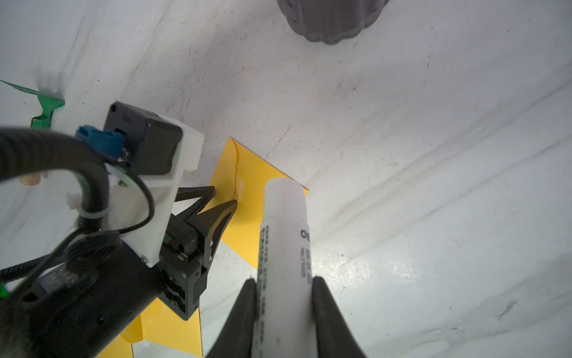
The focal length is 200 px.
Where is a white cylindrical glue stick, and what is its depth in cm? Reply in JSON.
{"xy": [284, 325], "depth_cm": 6.8}
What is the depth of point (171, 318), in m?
0.290
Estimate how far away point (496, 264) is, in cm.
17.0
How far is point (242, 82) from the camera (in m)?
0.229
